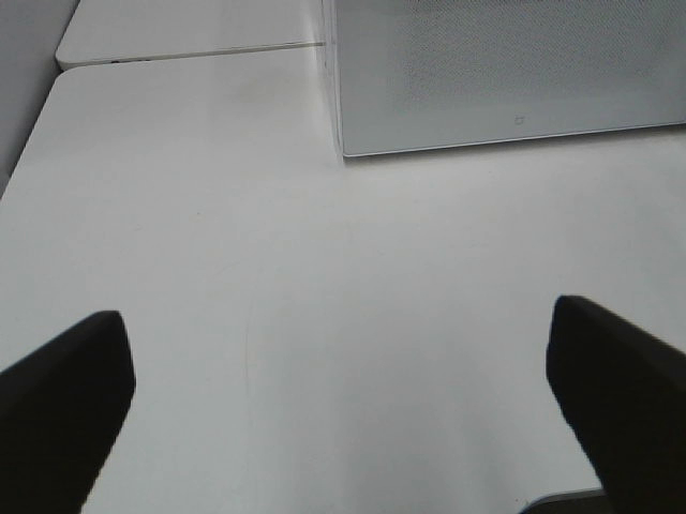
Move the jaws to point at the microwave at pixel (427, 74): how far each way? Roughly 8.1 cm to the right and 3.8 cm up.
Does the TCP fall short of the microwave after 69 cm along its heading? Nope.
